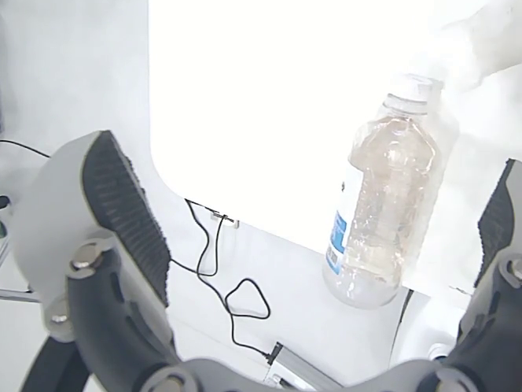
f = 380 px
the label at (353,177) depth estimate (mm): 271
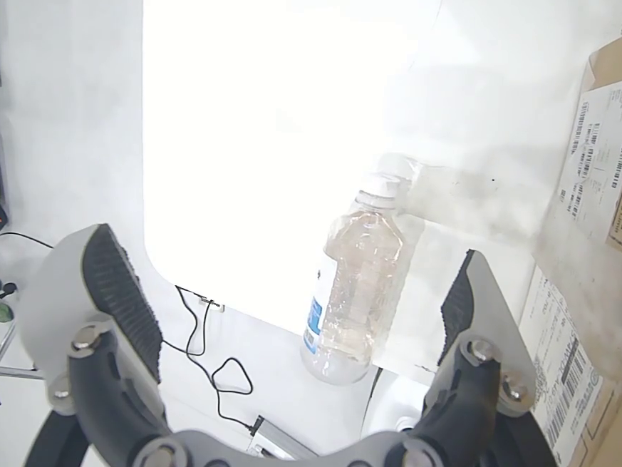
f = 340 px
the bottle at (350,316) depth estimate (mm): 285
